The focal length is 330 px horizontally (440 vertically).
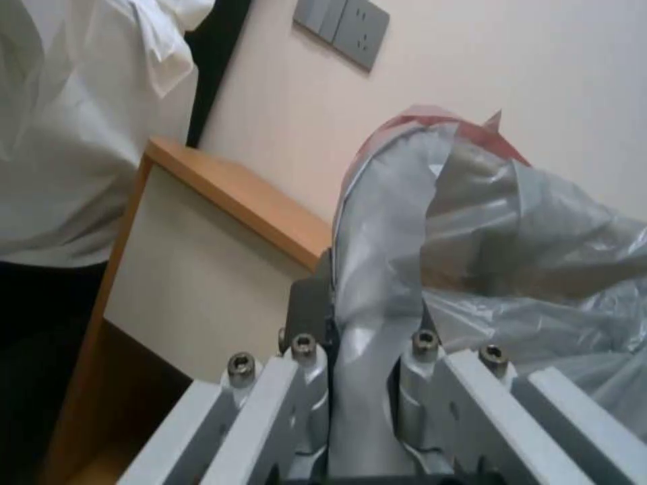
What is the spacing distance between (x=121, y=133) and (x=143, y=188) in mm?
88

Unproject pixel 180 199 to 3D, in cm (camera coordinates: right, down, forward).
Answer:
(-15.3, -3.8, 35.5)

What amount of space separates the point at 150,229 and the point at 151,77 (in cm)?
16.5

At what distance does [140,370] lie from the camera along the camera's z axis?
51.2cm

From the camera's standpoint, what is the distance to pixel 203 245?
358 mm

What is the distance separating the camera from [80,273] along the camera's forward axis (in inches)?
16.80

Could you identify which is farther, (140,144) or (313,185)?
(313,185)

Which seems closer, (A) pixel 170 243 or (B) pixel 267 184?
(A) pixel 170 243

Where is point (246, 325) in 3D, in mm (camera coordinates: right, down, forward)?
(-83, 64, 358)

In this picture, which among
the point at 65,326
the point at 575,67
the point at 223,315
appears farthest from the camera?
the point at 575,67

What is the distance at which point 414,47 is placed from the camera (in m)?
0.61

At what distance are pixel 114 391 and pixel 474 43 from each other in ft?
2.38

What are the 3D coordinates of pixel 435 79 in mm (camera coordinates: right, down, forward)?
(208, -232, 608)

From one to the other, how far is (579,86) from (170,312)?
712mm

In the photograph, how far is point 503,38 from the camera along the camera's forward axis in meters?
0.59

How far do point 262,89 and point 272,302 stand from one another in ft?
1.34

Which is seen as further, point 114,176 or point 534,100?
point 534,100

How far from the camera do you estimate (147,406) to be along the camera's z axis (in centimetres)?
58.5

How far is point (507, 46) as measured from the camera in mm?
587

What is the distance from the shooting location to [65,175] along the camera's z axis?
343 millimetres

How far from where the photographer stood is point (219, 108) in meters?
0.66

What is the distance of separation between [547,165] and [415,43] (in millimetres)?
293

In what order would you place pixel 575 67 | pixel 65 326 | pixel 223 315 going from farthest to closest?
pixel 575 67 > pixel 65 326 > pixel 223 315
